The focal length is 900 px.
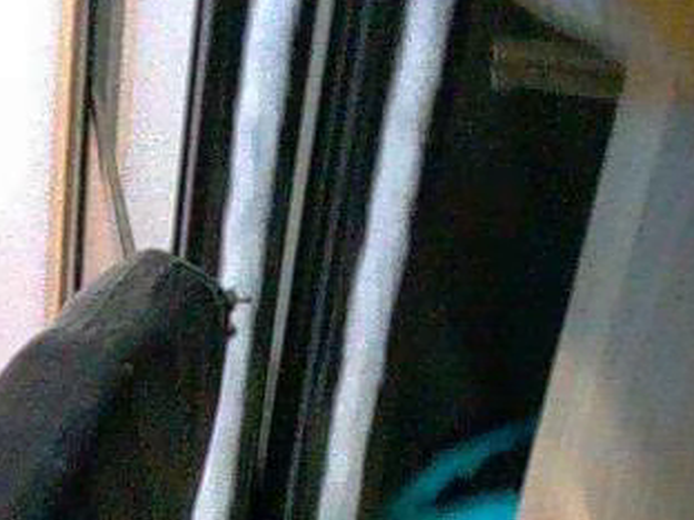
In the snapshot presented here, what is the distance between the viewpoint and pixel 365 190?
24.7 centimetres

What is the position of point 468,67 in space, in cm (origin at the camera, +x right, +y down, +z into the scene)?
(3.2, -5.1, 23.7)

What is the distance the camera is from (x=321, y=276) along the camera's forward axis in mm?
262

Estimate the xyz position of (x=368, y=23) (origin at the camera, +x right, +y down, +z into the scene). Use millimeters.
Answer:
(6, -61, 233)

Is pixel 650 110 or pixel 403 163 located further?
pixel 650 110

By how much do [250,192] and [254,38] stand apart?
0.04 m

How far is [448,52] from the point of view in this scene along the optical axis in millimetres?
230

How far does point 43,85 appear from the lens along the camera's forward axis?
105.5 centimetres

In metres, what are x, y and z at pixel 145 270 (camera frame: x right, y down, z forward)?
(-0.019, 0.001, 0.090)

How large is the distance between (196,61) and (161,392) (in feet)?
0.68

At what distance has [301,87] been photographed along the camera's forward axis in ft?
0.83

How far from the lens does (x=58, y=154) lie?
1.07 meters

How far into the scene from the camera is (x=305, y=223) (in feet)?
0.86

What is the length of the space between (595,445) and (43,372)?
12.30 inches

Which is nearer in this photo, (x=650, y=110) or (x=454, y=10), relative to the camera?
(x=454, y=10)

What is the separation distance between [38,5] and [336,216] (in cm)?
88.2

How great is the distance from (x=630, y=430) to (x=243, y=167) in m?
0.19

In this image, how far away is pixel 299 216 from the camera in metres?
0.26

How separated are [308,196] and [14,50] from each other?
0.88 metres

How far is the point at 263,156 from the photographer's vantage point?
259 mm
